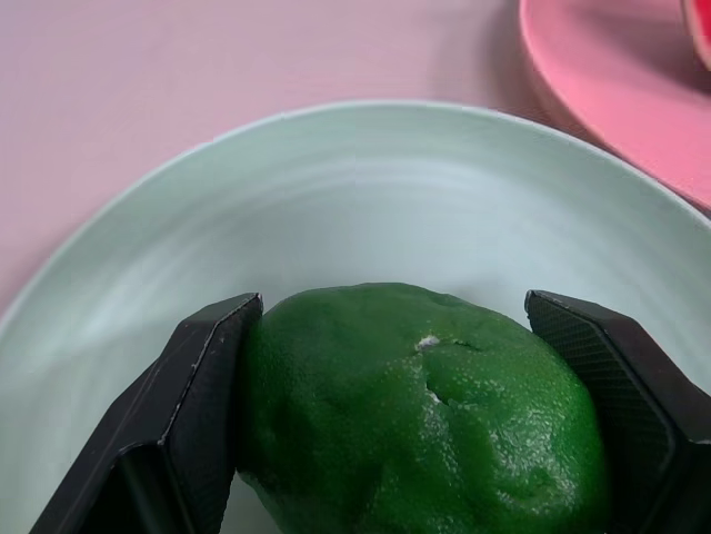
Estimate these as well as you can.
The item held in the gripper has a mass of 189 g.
(1) Distance of the spot at pixel <129, 277> from the lens? A rough figure will do.
Solution: 13cm
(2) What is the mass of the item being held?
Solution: 189 g
(3) Which of the spot at pixel <477, 215> and the small dark green fruit at <423, 434> is at the front, depth-wise?
Solution: the small dark green fruit at <423, 434>
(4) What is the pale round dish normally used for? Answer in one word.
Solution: Serving
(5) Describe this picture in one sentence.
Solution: Two black gripper jaws hold a dark green fruit with bumpy skin over a pale green plate, with part of a pink dish at the top right on a pinkish surface.
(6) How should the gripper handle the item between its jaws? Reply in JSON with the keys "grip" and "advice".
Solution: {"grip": "gentle but firm", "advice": "Hold it by both sides without squeezing hard, so the skin isn't bruised, and lower it slowly before letting go."}
